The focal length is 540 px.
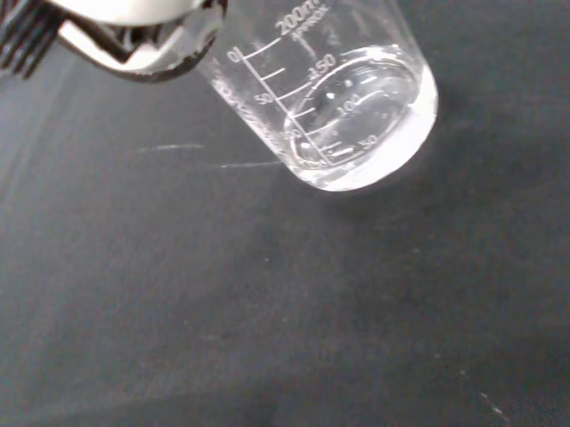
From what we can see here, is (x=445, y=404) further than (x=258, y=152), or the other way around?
(x=258, y=152)

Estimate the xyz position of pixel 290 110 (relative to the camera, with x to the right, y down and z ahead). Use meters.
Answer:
(0.001, -0.034, 0.177)

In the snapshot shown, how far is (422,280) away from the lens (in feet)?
0.552

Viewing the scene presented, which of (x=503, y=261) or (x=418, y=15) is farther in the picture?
(x=418, y=15)

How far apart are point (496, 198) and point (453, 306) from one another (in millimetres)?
37

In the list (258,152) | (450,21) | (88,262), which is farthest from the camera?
(88,262)

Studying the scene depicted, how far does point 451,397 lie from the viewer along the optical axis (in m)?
0.145

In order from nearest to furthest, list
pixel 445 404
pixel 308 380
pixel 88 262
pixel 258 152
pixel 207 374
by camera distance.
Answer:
1. pixel 445 404
2. pixel 308 380
3. pixel 207 374
4. pixel 258 152
5. pixel 88 262

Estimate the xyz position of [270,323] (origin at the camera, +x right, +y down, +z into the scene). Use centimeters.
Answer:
(-0.6, 3.9, 19.2)

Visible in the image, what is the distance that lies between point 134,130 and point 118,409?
0.174m

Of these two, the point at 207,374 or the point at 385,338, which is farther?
the point at 207,374

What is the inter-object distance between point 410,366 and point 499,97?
99 mm

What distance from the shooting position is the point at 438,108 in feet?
0.665

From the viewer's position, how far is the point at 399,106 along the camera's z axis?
7.40 inches

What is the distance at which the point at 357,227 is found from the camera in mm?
194

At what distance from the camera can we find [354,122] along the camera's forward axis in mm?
182

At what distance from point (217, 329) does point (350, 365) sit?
2.34 inches

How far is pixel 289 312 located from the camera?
0.623 feet

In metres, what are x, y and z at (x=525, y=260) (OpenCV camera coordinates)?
(0.067, 0.013, 0.154)

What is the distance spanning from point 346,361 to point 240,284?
5.9 cm

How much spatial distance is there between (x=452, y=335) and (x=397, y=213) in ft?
0.161

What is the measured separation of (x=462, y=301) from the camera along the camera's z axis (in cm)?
15.8

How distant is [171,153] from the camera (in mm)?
291
